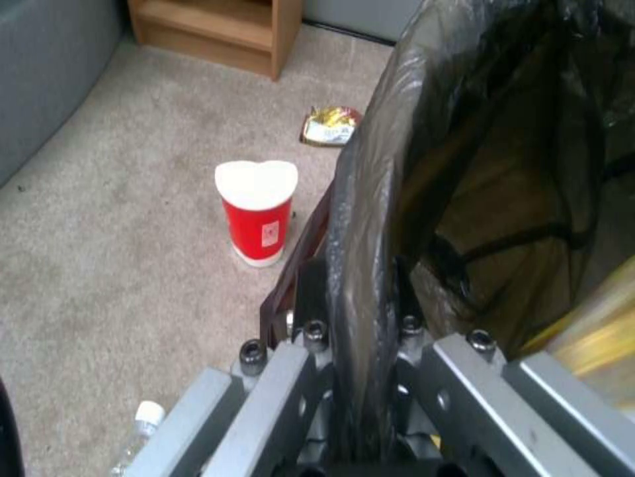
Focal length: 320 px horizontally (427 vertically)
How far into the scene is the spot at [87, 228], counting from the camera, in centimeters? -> 53.8cm
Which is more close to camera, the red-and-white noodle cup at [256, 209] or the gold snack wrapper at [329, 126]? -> the red-and-white noodle cup
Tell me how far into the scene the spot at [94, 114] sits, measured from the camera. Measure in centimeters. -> 68.4cm
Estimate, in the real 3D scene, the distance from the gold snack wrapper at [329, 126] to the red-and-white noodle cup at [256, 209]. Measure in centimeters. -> 33.4cm
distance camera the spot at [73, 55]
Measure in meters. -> 0.658m
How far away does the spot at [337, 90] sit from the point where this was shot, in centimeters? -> 88.2cm
